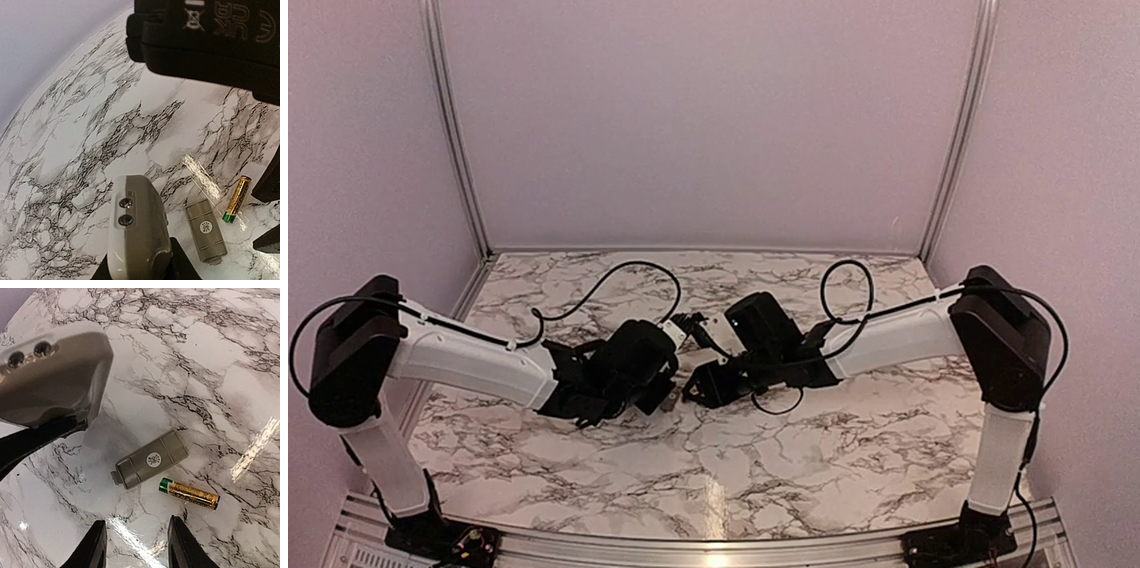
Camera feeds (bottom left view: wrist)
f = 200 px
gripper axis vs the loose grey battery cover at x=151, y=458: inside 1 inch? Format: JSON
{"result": true}
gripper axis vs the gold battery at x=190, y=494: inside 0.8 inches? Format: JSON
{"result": false}
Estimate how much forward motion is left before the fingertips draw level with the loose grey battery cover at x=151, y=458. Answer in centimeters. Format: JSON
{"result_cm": 6}
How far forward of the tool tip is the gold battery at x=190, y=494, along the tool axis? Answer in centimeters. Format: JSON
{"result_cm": 3}
